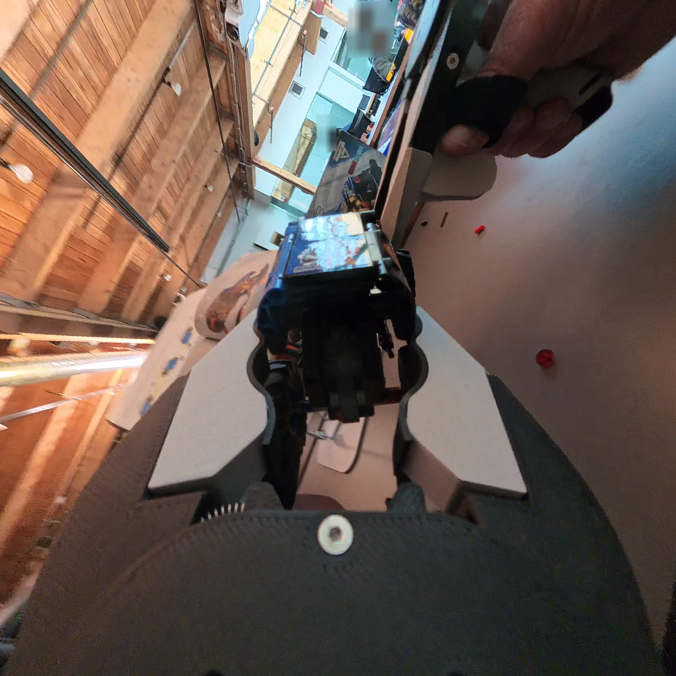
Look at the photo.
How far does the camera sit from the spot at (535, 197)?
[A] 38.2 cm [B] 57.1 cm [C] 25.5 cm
[C] 25.5 cm
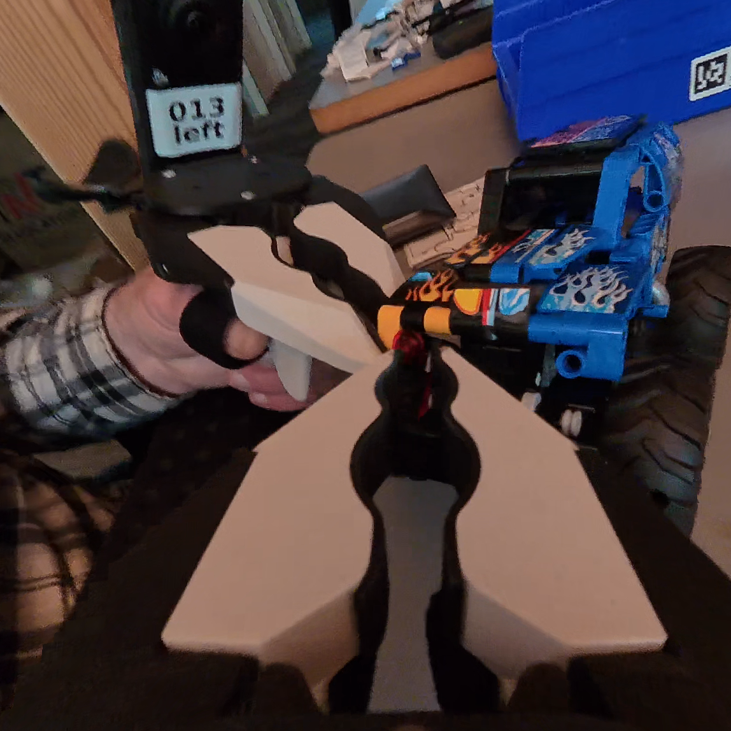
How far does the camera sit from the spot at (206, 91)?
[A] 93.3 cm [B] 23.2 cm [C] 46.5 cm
[B] 23.2 cm
